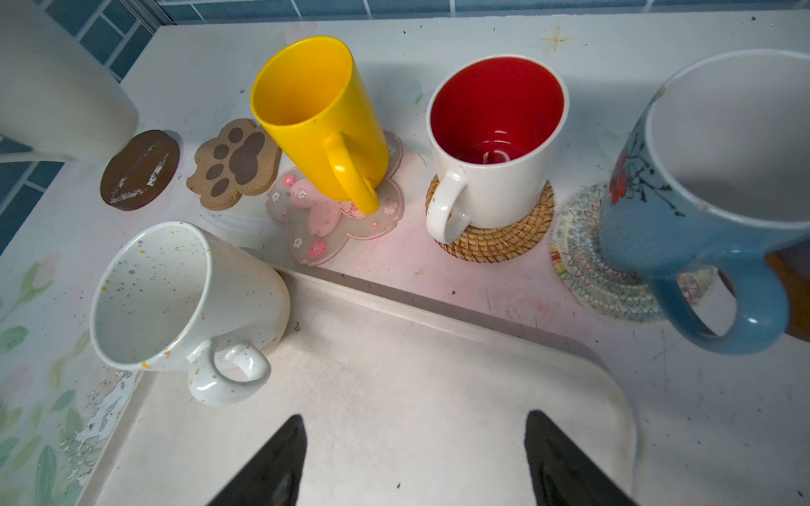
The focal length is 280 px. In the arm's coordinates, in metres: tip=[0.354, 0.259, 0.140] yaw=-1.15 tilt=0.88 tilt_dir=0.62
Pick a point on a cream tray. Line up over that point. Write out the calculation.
Cream tray: pixel (395, 394)
Where the gripper would land: (449, 406)
Offset right in the image ≈ -0.042 m
Offset up in the image ≈ 0.007 m
Image right, in the arm's axes = (cos(yaw), sin(yaw)) = (cos(-1.15), sin(-1.15)) = (0.408, -0.913)
Image up, in the arm's axes = (-sin(yaw), cos(yaw)) = (0.913, 0.408)
Move = offset right × image right + offset up × image up = -0.042 × (0.408, -0.913) + 0.007 × (0.913, 0.408) = (-0.011, 0.041) m
New position = tip + move = (0.354, 0.259) + (-0.011, 0.041) = (0.343, 0.300) m
Length of the move = √((-0.011)² + 0.041²) = 0.042 m
Already lined up (within 0.02 m)? 0.042 ≥ 0.02, so no
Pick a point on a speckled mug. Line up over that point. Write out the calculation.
Speckled mug: pixel (188, 298)
Where the gripper would land: (449, 406)
Offset right in the image ≈ -0.213 m
Offset up in the image ≈ 0.075 m
Image right, in the arm's axes = (cos(yaw), sin(yaw)) = (cos(-1.15), sin(-1.15)) = (0.408, -0.913)
Image up, in the arm's axes = (-sin(yaw), cos(yaw)) = (0.913, 0.408)
Move = offset right × image right + offset up × image up = -0.213 × (0.408, -0.913) + 0.075 × (0.913, 0.408) = (-0.018, 0.225) m
New position = tip + move = (0.354, 0.259) + (-0.018, 0.225) = (0.336, 0.484) m
Length of the move = √((-0.018)² + 0.225²) = 0.226 m
Already lined up (within 0.02 m)? 0.226 ≥ 0.02, so no
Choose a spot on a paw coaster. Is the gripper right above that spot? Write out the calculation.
Paw coaster: pixel (234, 162)
Where the gripper would land: (449, 406)
Offset right in the image ≈ -0.246 m
Offset up in the image ≈ 0.241 m
Image right, in the arm's axes = (cos(yaw), sin(yaw)) = (cos(-1.15), sin(-1.15)) = (0.408, -0.913)
Image up, in the arm's axes = (-sin(yaw), cos(yaw)) = (0.913, 0.408)
Move = offset right × image right + offset up × image up = -0.246 × (0.408, -0.913) + 0.241 × (0.913, 0.408) = (0.120, 0.323) m
New position = tip + move = (0.354, 0.259) + (0.120, 0.323) = (0.474, 0.582) m
Length of the move = √(0.120² + 0.323²) = 0.345 m
Lined up (within 0.02 m)? 0.345 ≥ 0.02, so no
